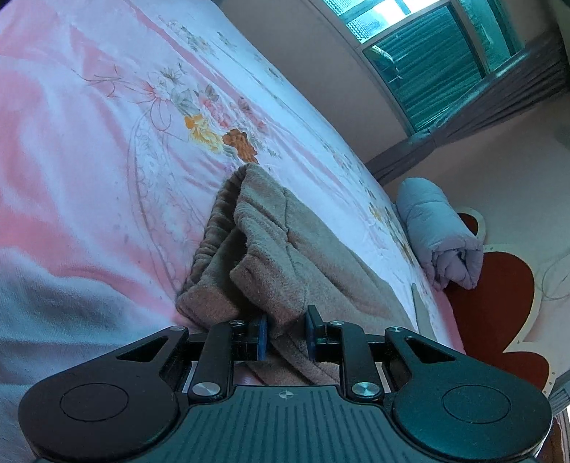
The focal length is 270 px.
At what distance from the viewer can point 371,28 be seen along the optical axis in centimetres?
134.3

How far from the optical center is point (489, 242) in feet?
4.522

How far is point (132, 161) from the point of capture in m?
0.163

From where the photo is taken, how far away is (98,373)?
5.5 cm

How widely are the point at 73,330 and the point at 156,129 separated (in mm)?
178

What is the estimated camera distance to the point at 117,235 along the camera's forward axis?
5.00 inches

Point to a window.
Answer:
(424, 49)

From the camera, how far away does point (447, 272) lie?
1.201 m

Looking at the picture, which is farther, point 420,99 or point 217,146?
point 420,99

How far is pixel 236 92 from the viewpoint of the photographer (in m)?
0.423

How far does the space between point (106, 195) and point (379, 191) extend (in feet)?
4.288

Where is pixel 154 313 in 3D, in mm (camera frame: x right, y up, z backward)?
(-66, -41, -121)

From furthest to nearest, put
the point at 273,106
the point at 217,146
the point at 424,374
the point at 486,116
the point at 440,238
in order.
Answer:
the point at 486,116 → the point at 440,238 → the point at 273,106 → the point at 217,146 → the point at 424,374

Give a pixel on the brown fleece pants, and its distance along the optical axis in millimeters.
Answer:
(271, 248), 149 millimeters

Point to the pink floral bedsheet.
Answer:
[104, 139]

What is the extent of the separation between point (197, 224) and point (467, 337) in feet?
5.048

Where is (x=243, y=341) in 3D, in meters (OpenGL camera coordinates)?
(-0.016, -0.043, -0.100)

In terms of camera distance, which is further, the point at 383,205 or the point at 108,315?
the point at 383,205

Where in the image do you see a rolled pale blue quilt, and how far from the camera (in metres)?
(438, 231), 1.113 metres

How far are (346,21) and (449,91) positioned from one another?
0.957 metres

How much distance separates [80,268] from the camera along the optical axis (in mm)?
99
